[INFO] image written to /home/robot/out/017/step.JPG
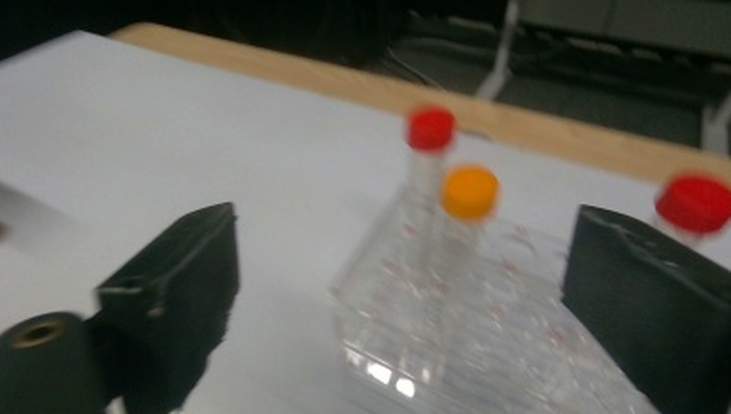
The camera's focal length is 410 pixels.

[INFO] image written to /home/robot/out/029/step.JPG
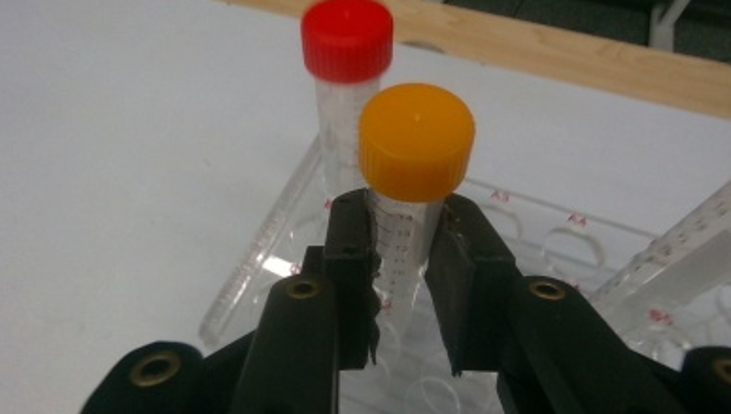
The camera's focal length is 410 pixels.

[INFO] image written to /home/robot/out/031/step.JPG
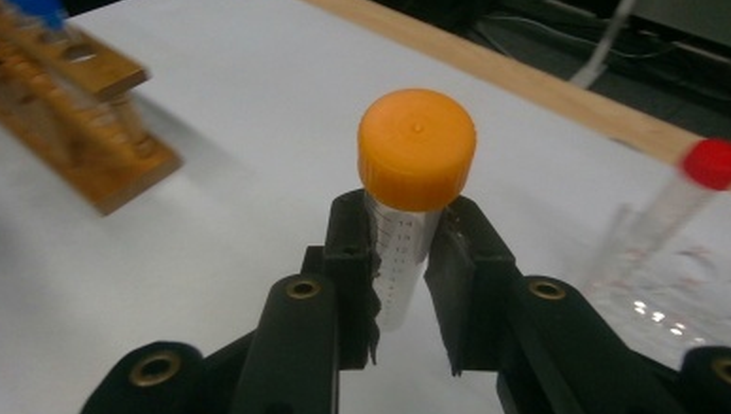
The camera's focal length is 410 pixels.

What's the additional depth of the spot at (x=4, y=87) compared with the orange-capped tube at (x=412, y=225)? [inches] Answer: 7 inches
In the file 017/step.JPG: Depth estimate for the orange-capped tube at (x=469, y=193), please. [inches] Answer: 6 inches
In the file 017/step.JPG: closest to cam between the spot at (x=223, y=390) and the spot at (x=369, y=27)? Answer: the spot at (x=223, y=390)
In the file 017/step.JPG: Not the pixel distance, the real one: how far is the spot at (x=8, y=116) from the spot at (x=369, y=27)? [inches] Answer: 57 inches
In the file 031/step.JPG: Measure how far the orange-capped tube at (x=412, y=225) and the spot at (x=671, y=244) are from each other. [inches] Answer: 12 inches
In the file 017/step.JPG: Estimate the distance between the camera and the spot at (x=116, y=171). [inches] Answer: 14 inches
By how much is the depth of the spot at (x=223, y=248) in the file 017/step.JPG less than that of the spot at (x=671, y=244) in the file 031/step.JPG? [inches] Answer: 8 inches
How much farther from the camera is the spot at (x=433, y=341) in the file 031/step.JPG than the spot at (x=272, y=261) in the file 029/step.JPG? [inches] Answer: 2 inches
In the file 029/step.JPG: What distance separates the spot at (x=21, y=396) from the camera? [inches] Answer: 6 inches
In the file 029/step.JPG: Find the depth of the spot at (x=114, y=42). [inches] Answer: 11 inches
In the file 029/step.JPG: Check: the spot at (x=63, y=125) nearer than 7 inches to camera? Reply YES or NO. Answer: NO
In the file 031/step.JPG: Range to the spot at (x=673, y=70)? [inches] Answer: 64 inches
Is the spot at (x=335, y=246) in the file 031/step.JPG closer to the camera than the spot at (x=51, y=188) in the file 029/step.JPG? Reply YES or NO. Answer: YES
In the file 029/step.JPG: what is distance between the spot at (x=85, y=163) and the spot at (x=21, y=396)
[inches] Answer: 5 inches
